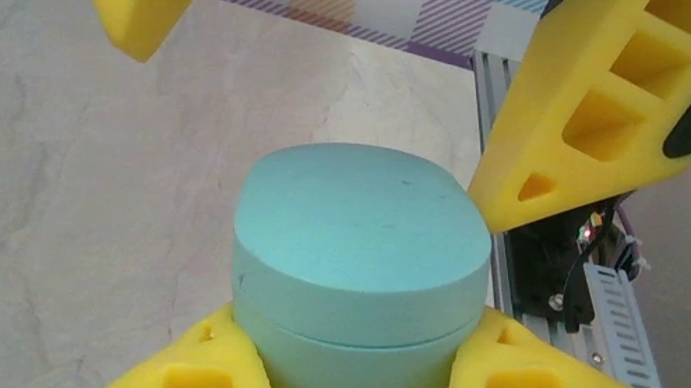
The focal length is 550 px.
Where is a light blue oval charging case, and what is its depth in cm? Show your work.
Position in the image: (360, 254)
Opposite edges: (232, 276), (486, 288)
Size in the image = sqrt((486 - 232)^2 + (288 - 276)^2) = 254 px
Physical size: about 3.5 cm
Depth = focal length * physical size / size in the image = 550 * 3.5 / 254 = 7.6 cm
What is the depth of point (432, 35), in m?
0.759
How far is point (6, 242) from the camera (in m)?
0.380
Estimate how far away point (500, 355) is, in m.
0.072
